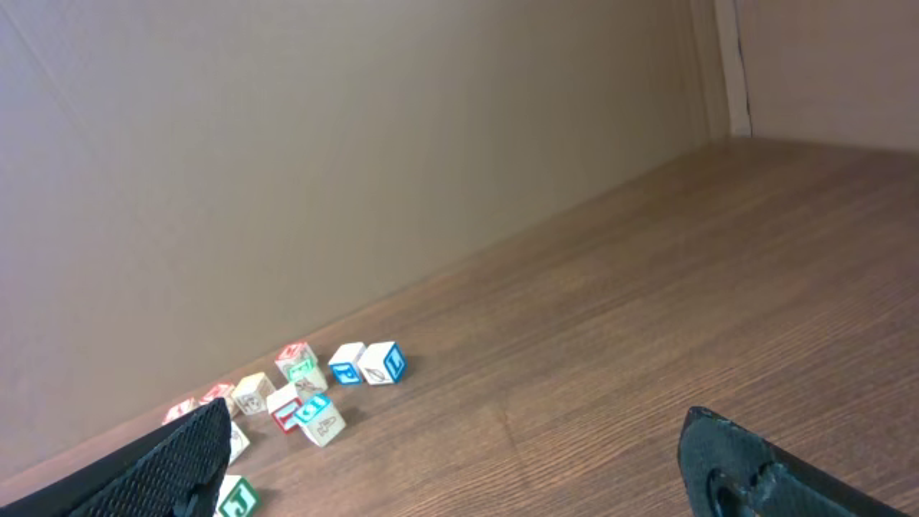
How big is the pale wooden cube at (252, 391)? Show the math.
True span ~ 4.2 cm
Endpoints: (244, 377), (263, 409)
Apparent span = sqrt((263 - 244)**2 + (409 - 377)**2) = 37 px
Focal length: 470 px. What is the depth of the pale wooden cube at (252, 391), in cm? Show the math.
Depth = focal length * true span / apparent span = 470 * 4.2 / 37 = 53.4 cm
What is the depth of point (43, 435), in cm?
60.7
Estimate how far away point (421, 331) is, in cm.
52.7
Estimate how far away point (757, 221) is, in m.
0.463
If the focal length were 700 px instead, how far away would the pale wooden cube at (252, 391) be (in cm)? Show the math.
Depth = focal length * true span / apparent span = 700 * 4.2 / 37 = 79.5 cm
